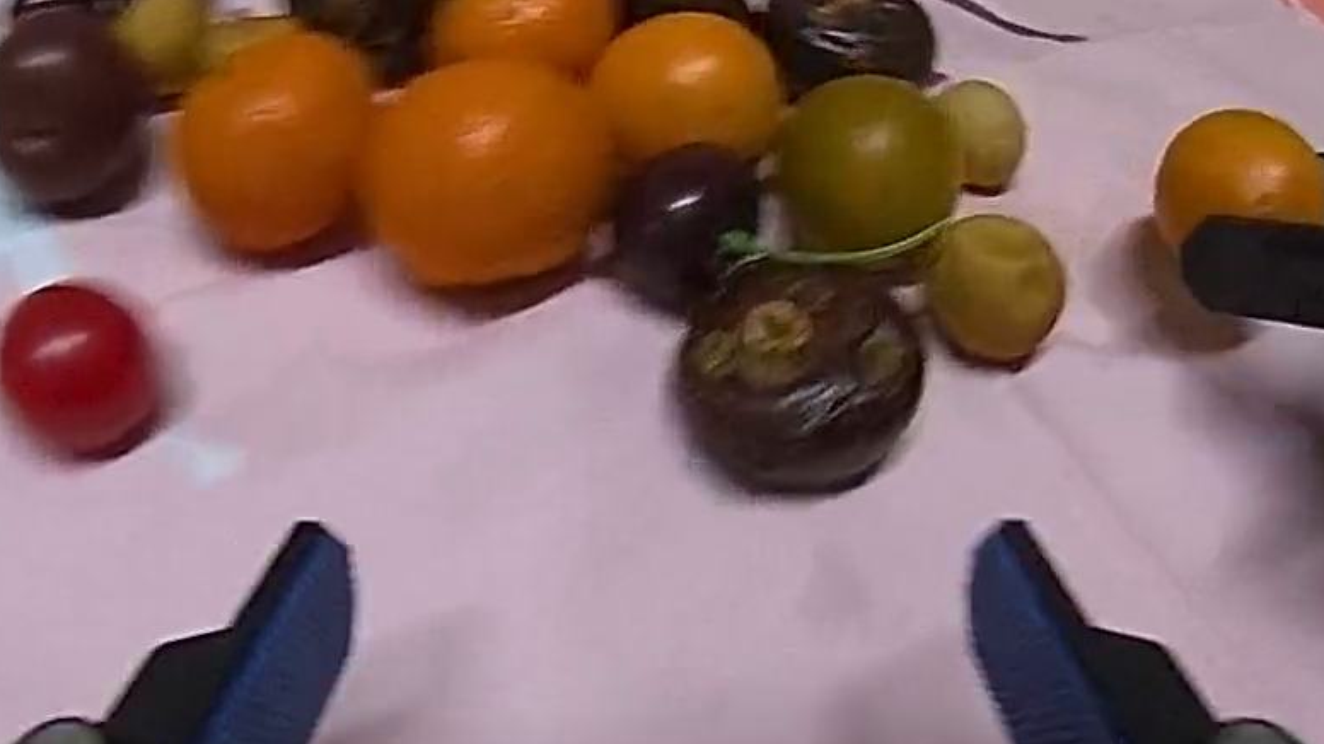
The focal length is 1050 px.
- Width of the orange at x=488, y=164 please. Report lengths in centimeters. Roughly is fine.
- 4 centimeters
- How much is the distance from the red cherry tomato at x=72, y=357 to the orange at x=488, y=164 (centimeters)? Roughly is fine.
- 8 centimeters
